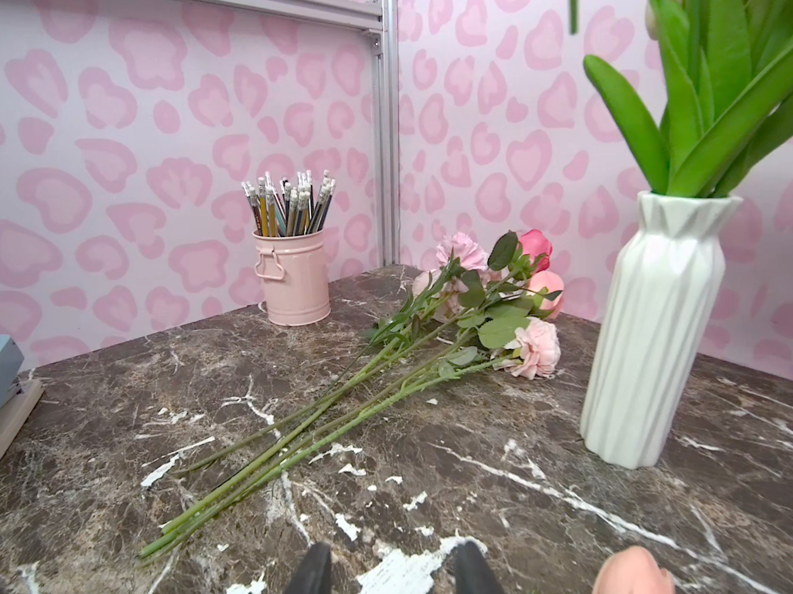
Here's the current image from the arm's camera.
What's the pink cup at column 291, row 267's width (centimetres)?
8.6 cm
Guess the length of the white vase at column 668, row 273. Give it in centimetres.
17.9 cm
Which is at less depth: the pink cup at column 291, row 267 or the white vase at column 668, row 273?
the white vase
